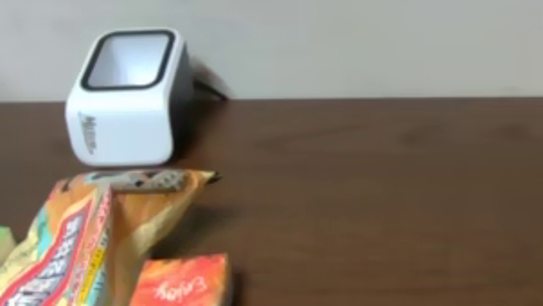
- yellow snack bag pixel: (29, 303)
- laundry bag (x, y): Laundry bag not visible.
